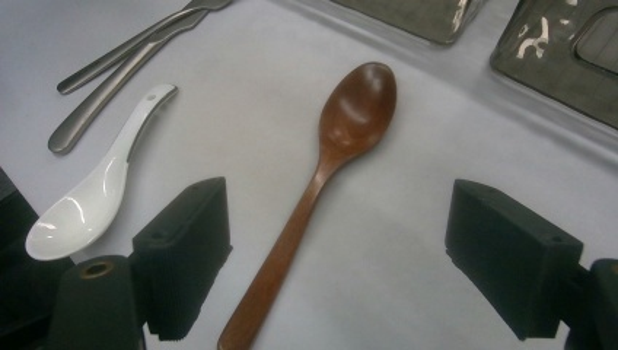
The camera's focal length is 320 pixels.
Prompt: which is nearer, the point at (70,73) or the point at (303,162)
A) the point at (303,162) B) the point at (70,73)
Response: A

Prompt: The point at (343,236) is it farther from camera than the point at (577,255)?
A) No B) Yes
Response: B

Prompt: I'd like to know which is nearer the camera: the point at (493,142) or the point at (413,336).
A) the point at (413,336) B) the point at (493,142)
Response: A

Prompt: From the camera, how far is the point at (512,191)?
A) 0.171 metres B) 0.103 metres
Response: A

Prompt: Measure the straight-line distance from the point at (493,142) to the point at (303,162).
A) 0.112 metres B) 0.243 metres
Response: A

